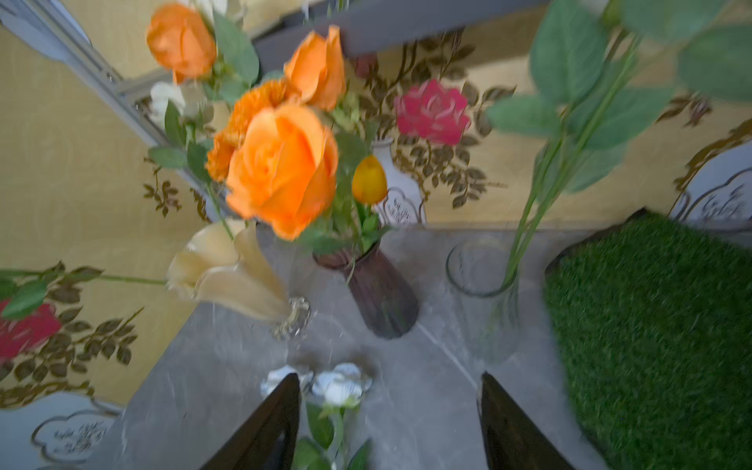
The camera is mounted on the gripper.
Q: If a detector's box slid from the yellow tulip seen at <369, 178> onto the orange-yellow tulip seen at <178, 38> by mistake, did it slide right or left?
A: Left
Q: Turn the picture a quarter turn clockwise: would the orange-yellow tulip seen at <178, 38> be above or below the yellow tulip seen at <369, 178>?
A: Above
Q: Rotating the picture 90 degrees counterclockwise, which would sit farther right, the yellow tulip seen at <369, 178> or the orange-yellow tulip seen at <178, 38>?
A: The yellow tulip
